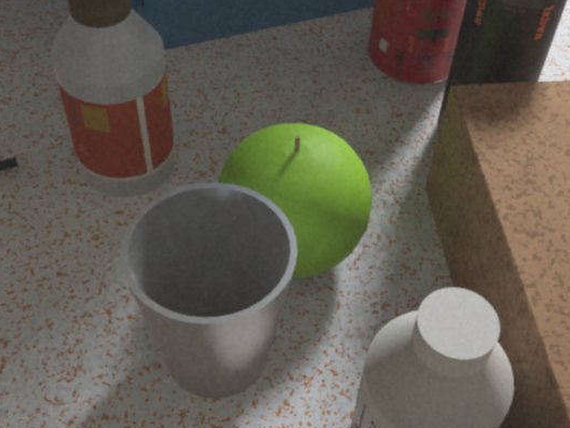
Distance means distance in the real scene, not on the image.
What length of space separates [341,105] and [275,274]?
0.629ft

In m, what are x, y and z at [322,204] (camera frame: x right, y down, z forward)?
(0.019, -0.005, 0.398)

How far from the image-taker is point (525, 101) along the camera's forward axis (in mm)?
423

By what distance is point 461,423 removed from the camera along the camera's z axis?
0.297m

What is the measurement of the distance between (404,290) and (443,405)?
0.516 ft

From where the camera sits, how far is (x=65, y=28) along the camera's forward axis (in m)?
0.419

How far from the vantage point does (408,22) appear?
513 mm

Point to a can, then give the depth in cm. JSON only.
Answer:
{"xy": [510, 15], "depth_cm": 42.2}

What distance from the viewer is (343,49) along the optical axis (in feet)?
1.892

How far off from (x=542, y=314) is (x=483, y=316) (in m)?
0.063

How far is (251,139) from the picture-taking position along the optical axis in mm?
421

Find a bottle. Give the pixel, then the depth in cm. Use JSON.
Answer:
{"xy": [113, 88], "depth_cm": 41.9}

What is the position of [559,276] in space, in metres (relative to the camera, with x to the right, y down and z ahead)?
(0.122, 0.028, 0.353)

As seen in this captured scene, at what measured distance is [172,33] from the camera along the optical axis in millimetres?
561

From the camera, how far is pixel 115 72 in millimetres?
416
